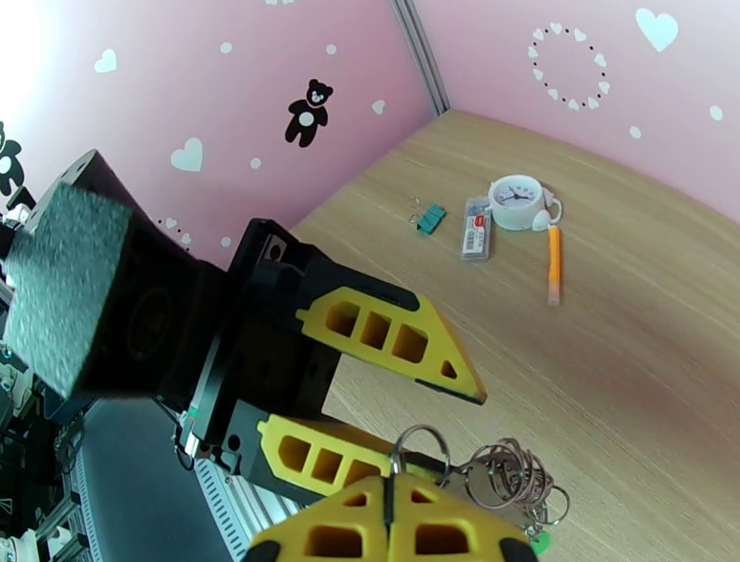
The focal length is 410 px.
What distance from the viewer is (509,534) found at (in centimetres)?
5.9

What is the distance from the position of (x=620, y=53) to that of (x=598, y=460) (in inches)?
22.33

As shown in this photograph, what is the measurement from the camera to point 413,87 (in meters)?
0.899

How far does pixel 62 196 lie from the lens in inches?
2.44

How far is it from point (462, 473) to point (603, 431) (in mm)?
345

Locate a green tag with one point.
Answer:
(538, 543)

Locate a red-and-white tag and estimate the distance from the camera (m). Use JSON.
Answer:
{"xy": [476, 226], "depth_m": 0.593}

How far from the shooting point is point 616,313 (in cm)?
42.9

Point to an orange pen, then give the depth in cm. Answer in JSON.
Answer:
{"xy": [555, 265], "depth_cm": 49.8}

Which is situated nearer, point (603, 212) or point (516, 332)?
point (516, 332)

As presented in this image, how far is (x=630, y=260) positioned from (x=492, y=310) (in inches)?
8.37

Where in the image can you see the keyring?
(505, 476)

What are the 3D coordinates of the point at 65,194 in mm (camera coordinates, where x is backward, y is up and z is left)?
(-62, 18, 63)

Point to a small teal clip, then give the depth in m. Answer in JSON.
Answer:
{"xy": [431, 219], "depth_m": 0.653}

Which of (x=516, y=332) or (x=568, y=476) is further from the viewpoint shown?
(x=516, y=332)

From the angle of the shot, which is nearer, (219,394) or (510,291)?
(219,394)

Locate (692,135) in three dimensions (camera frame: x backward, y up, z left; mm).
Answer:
(-412, 226, -480)

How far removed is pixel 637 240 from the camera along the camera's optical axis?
0.476 m

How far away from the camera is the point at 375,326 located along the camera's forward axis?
129 mm

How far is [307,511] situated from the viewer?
7.0 centimetres

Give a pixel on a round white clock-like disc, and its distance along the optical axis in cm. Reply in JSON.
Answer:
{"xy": [517, 201], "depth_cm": 57.1}

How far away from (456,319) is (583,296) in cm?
17.4

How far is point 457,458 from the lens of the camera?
0.405 m
